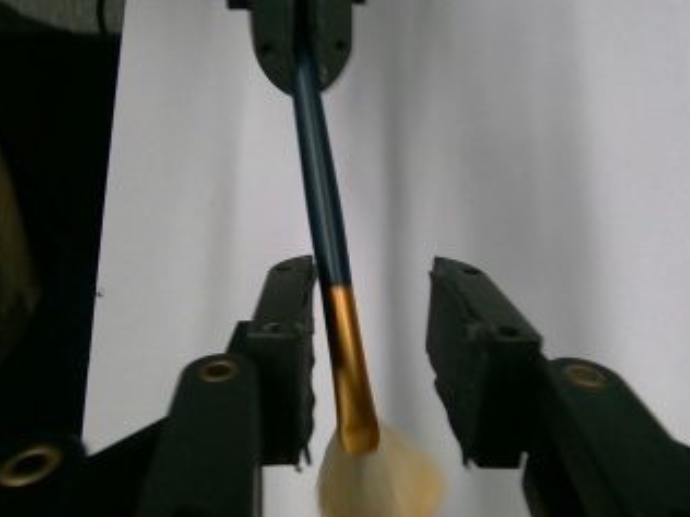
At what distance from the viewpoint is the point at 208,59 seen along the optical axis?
0.691 ft

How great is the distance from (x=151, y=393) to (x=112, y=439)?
0.072 ft

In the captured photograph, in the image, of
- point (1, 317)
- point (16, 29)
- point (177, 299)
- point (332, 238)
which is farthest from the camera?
point (16, 29)

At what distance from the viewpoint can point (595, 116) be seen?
219 mm

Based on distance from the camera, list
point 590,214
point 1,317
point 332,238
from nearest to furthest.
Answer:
1. point 332,238
2. point 590,214
3. point 1,317

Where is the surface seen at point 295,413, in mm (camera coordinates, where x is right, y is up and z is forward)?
(-8, -24, 74)

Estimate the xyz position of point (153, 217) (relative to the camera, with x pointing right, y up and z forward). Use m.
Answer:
(-0.080, 0.017, 0.195)

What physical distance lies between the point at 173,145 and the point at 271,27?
0.111 meters

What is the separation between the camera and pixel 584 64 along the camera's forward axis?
0.224 metres

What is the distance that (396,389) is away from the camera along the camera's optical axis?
188 millimetres

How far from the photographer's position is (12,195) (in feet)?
0.926

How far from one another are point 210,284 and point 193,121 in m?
0.073

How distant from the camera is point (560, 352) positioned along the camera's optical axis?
19.6 cm

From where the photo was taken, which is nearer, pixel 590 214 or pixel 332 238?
pixel 332 238

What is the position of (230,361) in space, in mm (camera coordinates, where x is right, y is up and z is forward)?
(-17, -15, 70)

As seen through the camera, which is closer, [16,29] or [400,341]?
[400,341]

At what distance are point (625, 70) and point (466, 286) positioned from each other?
20.2 cm

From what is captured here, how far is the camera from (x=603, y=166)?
21.4 centimetres

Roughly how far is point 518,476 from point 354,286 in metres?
0.096

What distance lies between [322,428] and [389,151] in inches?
4.68

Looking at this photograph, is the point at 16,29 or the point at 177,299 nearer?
the point at 177,299

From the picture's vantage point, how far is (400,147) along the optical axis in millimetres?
209

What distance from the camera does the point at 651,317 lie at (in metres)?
0.202
